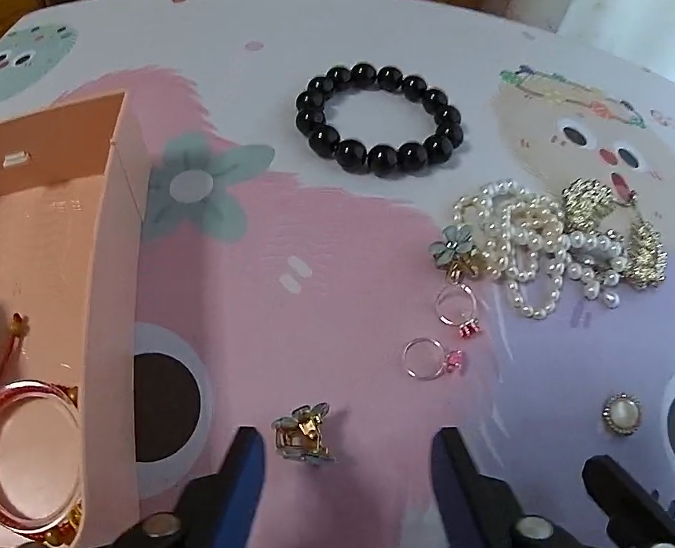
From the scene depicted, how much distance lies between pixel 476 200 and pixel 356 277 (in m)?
0.074

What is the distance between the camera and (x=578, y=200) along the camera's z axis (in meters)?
0.226

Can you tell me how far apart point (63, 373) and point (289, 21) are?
27.6cm

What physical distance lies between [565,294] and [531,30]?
0.288 m

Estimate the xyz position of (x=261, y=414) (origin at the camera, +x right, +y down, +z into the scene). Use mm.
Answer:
(-27, 50, 156)

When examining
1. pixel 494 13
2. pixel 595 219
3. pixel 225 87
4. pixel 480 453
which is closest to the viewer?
pixel 480 453

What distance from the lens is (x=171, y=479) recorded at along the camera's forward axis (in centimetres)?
14.0

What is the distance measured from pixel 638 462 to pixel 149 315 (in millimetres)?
218

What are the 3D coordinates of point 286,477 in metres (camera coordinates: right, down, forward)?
(-0.018, 0.069, 0.145)

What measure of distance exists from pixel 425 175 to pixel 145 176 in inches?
5.39

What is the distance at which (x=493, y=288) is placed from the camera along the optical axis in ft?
0.637

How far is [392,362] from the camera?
6.75 inches

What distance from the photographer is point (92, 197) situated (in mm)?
197

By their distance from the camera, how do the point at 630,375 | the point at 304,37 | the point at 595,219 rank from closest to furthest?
the point at 630,375, the point at 595,219, the point at 304,37

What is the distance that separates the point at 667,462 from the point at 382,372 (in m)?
0.145

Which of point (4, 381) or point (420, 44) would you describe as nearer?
point (4, 381)

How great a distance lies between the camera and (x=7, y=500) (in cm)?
12.3

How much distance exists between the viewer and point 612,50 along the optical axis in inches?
16.23

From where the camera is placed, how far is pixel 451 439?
4.16 inches

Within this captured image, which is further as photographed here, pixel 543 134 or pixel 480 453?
pixel 543 134

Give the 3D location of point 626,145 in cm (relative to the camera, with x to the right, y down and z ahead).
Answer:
(20.7, -9.9, 27.5)

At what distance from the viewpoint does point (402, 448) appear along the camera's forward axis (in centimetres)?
15.4

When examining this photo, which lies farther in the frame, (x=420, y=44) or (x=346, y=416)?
(x=420, y=44)
